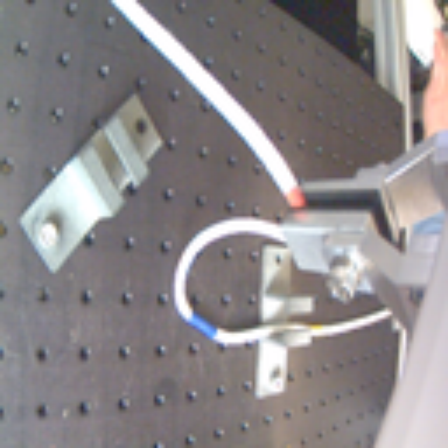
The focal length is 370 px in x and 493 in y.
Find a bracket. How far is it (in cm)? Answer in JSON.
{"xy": [89, 190], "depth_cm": 19.2}
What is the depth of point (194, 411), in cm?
24.1
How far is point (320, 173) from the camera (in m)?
0.33
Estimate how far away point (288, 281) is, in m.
0.29
